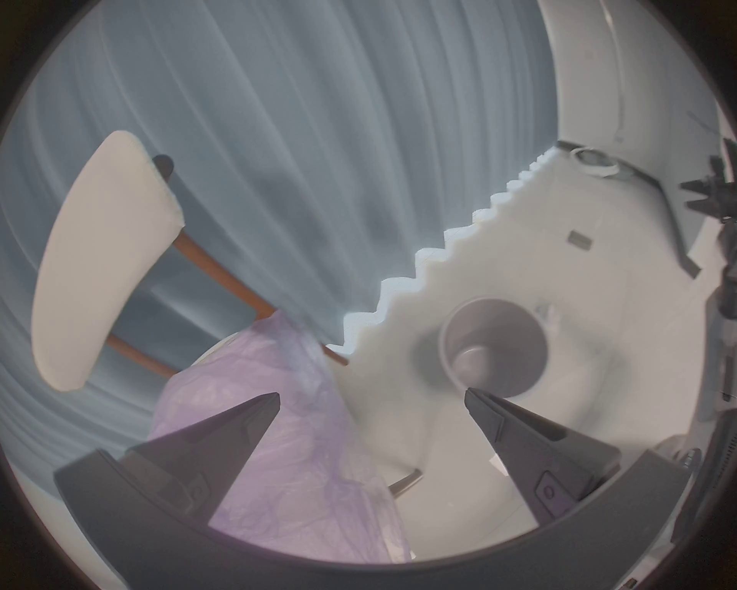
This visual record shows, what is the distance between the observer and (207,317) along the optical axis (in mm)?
387

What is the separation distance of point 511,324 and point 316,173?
0.55 m

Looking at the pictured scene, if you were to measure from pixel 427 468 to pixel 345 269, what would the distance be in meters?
0.58

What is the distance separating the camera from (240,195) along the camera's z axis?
1.046 ft

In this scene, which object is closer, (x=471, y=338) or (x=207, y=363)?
(x=207, y=363)

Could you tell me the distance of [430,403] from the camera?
0.51 meters

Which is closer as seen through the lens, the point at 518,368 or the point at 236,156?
the point at 236,156

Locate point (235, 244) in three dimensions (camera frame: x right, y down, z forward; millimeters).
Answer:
(-255, -98, 330)

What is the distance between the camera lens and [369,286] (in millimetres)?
631

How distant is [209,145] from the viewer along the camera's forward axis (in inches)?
9.42

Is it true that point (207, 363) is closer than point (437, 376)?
Yes

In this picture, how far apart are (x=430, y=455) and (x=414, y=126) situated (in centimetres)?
90.1

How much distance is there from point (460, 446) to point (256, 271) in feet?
2.13

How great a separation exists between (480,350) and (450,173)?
62.4cm

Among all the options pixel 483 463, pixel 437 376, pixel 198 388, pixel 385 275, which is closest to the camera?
pixel 198 388

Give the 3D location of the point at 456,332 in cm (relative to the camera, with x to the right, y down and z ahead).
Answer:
(21.3, 9.1, 45.1)

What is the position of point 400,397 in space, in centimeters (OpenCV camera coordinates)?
(9.8, 30.6, 54.9)

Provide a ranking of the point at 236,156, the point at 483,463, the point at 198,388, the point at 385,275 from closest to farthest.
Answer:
1. the point at 198,388
2. the point at 236,156
3. the point at 483,463
4. the point at 385,275

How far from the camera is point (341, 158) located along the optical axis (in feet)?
1.37

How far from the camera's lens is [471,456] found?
1.272ft

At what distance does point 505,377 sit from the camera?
0.46 metres

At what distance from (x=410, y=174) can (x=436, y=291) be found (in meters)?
0.42

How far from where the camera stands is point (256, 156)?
11.51 inches
